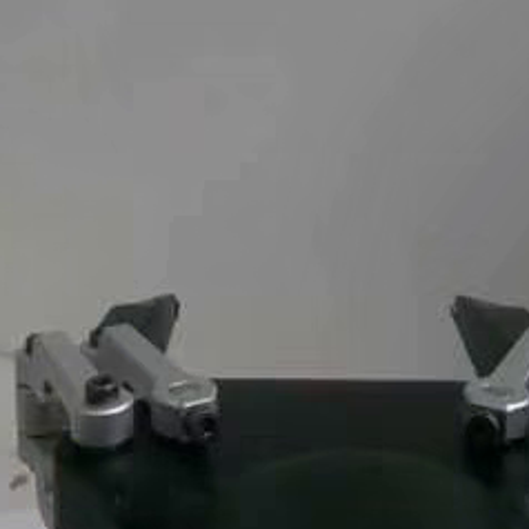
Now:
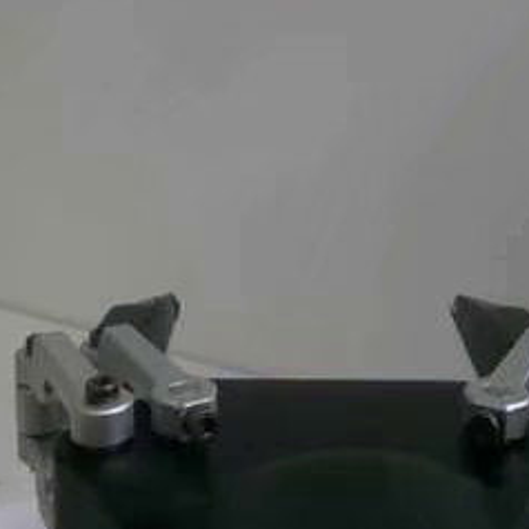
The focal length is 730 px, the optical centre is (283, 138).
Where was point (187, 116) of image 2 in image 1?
[100, 149]
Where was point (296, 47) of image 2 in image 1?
[199, 80]
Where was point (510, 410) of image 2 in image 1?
on the gripper
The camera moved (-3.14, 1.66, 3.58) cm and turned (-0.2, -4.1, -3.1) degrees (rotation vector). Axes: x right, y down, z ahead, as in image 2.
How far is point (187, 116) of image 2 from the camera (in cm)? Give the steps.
In image 1: (100, 149)
Lens distortion: small
Without the rotation = (100, 149) rotated by (0.2, 4.1, 3.1) degrees = (154, 138)
Disparity in x = 154 - 187 = -33 px
Pixels from centre = 154 - 283 = -129 px
Depth = (focal length · move right - pixels from centre · move ahead) / disparity = (730 · (-3.14) - (-129) · 3.58) / (-33) = (-2292.2 - (-461.82)) / (-33) = -1830.38 / (-33) = 55.5 cm
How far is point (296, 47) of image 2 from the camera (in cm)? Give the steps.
In image 1: (199, 80)
Lens distortion: small
Without the rotation = (199, 80) rotated by (0.2, 4.1, 3.1) degrees = (255, 75)
Disparity in x = 255 - 296 = -41 px
Pixels from centre = 255 - 283 = -28 px
Depth = (focal length · move right - pixels from centre · move ahead) / disparity = (730 · (-3.14) - (-28) · 3.58) / (-41) = (-2292.2 - (-100.24)) / (-41) = -2191.96 / (-41) = 53.5 cm
